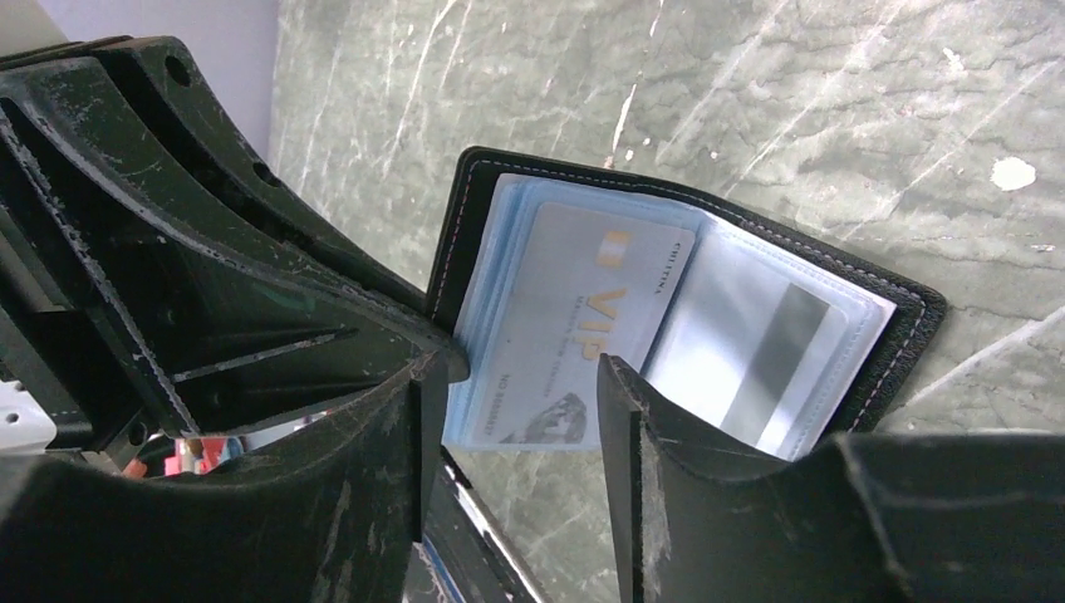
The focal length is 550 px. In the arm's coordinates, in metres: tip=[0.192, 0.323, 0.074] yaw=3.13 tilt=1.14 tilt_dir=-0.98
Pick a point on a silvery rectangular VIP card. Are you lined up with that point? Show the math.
Silvery rectangular VIP card: at (600, 264)
Spot straight below the gripper: (653, 351)
Gap right in the picture ≈ 0.004 m
Gap up in the picture ≈ 0.029 m
Picture right, in the arm's axes = (cos(yaw), sin(yaw)) = (cos(3.13), sin(3.13)) = (-1.000, 0.012)
Picture up, in the arm's axes = (-sin(yaw), cos(yaw)) = (-0.012, -1.000)
Move = gap right * picture right + gap up * picture up = 0.004 * (-1.000, 0.012) + 0.029 * (-0.012, -1.000) = (-0.004, -0.029) m
Target = tip + move = (0.192, 0.323) + (-0.004, -0.029) = (0.188, 0.294) m
Distance to move = sqrt((-0.004)^2 + (-0.029)^2) = 0.029 m
Lined up (within 0.02 m)? 0.029 >= 0.02, so no
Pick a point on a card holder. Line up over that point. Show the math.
Card holder: at (490, 166)
Spot straight below the gripper: (653, 351)
Gap right in the picture ≈ 0.001 m
Gap up in the picture ≈ 0.053 m
Picture right, in the arm's axes = (cos(yaw), sin(yaw)) = (cos(3.13), sin(3.13)) = (-1.000, 0.012)
Picture up, in the arm's axes = (-sin(yaw), cos(yaw)) = (-0.012, -1.000)
Move = gap right * picture right + gap up * picture up = 0.001 * (-1.000, 0.012) + 0.053 * (-0.012, -1.000) = (-0.002, -0.053) m
Target = tip + move = (0.192, 0.323) + (-0.002, -0.053) = (0.190, 0.270) m
Distance to move = sqrt((-0.002)^2 + (-0.053)^2) = 0.053 m
Lined up already (within 0.02 m)? 0.053 >= 0.02, so no
